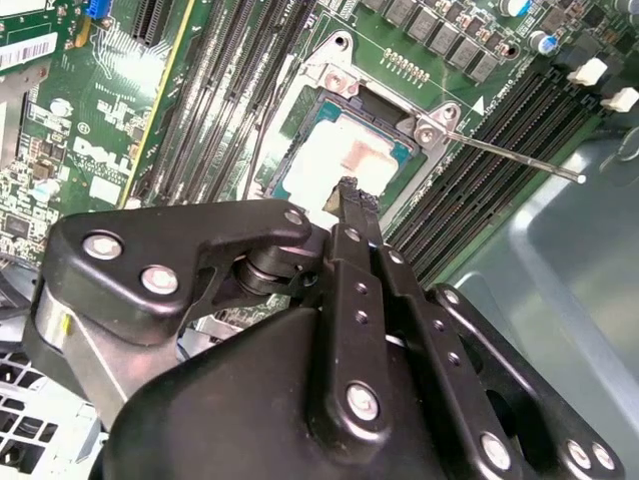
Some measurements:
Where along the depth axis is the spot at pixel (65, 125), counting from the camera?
17.6 centimetres
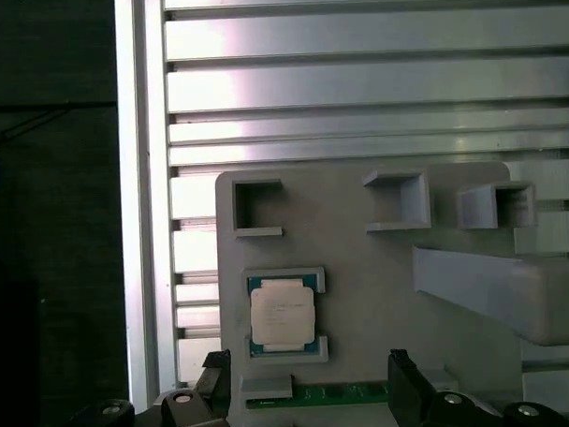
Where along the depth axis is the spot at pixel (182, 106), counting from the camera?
28.0 centimetres
